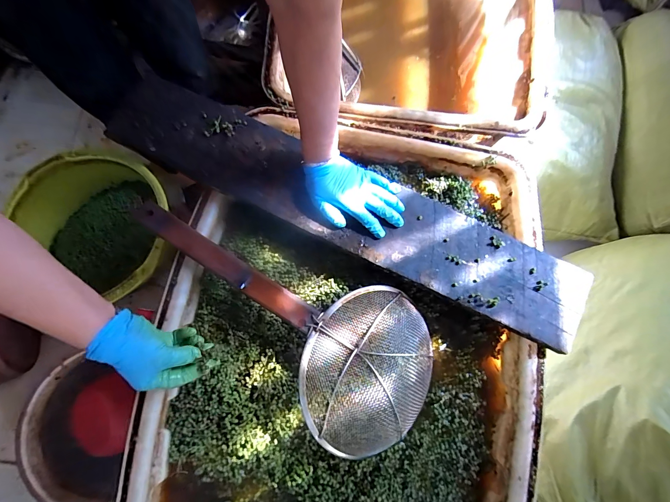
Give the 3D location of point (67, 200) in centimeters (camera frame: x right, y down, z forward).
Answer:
(-74.8, -14.2, 89.0)

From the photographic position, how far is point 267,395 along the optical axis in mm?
512

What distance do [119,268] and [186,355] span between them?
21.70 inches

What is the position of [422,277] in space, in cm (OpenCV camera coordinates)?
(13.9, 4.2, 50.1)

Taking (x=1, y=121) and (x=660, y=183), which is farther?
(x=1, y=121)

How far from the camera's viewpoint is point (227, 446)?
1.631 feet

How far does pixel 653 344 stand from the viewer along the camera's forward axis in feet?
2.107

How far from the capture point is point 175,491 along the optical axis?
0.485 meters

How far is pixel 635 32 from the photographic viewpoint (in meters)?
0.883

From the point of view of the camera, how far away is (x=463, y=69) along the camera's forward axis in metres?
0.948

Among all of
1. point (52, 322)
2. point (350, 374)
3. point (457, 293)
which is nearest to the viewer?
point (52, 322)

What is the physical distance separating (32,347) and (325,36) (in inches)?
38.86

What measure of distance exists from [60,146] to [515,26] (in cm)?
140.6

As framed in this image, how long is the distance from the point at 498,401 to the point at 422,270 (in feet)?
0.907

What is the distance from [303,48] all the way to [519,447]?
2.046 feet

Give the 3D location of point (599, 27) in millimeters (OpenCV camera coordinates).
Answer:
(751, -636, 902)

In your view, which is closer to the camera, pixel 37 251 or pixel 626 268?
pixel 37 251

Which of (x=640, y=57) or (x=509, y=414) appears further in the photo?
(x=640, y=57)

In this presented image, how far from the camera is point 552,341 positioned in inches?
19.16

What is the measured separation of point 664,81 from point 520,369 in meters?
0.889

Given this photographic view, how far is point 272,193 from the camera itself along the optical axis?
0.522 meters

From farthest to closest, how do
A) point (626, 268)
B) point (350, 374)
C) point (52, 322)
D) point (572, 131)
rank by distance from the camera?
point (572, 131) > point (626, 268) > point (350, 374) > point (52, 322)

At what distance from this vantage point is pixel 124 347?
1.167 ft
